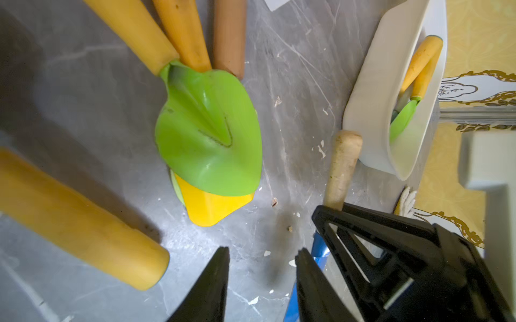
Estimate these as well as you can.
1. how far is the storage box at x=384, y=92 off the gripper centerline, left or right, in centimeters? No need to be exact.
15 cm to the right
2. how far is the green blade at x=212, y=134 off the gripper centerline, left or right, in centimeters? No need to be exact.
3 cm to the left
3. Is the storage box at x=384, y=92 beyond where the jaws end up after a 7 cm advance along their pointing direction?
Yes
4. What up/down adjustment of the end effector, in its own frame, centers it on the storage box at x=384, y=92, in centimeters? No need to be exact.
6 cm up
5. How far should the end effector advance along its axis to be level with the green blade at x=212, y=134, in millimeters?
45 mm
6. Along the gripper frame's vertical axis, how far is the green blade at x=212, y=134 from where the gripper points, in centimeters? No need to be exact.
5 cm up
